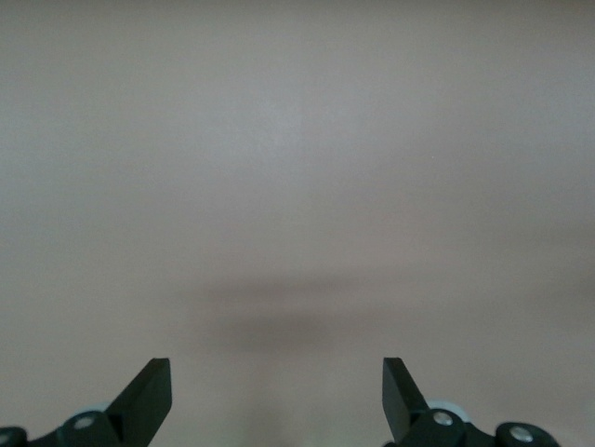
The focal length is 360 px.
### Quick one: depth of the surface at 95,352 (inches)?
25.5

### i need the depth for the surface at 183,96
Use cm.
60.1

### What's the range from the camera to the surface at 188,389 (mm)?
658

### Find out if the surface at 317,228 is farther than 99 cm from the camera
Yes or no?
No.

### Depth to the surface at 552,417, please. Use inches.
26.8

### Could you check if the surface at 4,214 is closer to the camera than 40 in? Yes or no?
Yes.

